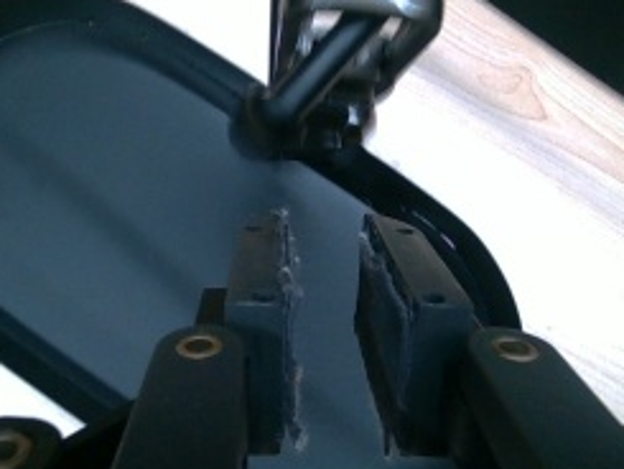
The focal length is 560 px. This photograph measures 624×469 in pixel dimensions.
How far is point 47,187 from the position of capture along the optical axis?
0.248m

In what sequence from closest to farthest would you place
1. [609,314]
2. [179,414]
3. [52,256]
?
[179,414], [52,256], [609,314]

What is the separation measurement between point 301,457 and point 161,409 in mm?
201

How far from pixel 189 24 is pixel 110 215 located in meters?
0.100

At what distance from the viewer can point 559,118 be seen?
277 millimetres

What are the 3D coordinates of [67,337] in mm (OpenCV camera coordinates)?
(-110, 46, 241)

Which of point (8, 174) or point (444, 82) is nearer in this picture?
point (8, 174)

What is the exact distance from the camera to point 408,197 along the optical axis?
0.250m

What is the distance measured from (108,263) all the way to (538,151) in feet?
0.689

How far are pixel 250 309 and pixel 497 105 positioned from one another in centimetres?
23.3

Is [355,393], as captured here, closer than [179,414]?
No

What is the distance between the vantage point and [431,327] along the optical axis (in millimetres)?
75

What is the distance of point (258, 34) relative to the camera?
0.268 meters

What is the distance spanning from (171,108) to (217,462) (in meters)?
0.227

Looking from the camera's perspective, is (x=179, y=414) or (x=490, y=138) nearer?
(x=179, y=414)

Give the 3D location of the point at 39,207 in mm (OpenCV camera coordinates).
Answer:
(-125, -12, 246)

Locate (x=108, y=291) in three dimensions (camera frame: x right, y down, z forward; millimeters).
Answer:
(-92, 26, 245)

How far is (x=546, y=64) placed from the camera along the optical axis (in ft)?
0.918

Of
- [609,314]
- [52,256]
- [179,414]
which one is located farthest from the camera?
[609,314]

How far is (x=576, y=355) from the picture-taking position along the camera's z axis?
261 millimetres

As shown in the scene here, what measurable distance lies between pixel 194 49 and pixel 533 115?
166mm

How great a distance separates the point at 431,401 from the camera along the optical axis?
7.7cm

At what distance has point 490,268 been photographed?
9.31 inches
